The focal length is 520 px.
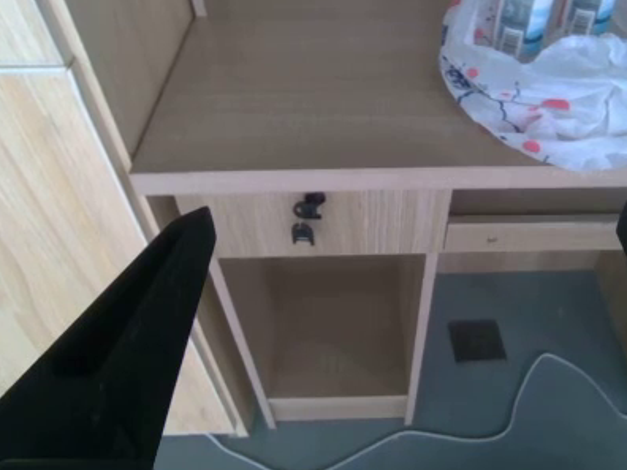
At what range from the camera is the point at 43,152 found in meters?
0.504

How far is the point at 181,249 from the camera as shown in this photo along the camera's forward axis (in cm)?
11.3

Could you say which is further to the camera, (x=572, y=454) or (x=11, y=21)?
(x=572, y=454)

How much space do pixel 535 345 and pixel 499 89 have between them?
0.775 metres

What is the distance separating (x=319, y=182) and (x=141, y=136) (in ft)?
0.629

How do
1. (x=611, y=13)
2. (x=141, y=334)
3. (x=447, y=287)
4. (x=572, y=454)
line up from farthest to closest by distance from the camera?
(x=447, y=287) → (x=572, y=454) → (x=611, y=13) → (x=141, y=334)

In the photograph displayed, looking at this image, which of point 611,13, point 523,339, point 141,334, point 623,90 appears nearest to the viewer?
point 141,334

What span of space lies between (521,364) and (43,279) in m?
0.895

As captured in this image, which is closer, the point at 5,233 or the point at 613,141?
the point at 613,141

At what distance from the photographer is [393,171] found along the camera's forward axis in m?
0.502

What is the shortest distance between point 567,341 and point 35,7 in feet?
3.598

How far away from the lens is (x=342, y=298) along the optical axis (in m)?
1.059

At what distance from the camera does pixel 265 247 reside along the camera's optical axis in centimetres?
60.0

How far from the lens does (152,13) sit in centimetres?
58.2

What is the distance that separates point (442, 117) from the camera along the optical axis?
0.547 metres

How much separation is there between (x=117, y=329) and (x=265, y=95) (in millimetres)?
521

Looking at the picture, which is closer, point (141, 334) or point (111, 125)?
point (141, 334)

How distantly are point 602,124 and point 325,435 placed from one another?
767mm

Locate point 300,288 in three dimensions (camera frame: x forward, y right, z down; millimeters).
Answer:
(1078, -26, 112)

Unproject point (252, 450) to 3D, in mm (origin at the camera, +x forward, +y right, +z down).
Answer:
(995, -114, 409)

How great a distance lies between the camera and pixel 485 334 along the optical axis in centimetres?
111.4

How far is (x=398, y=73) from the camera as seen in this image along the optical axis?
23.90 inches

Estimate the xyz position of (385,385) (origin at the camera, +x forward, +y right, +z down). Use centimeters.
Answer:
(94.0, 13.2, 27.6)
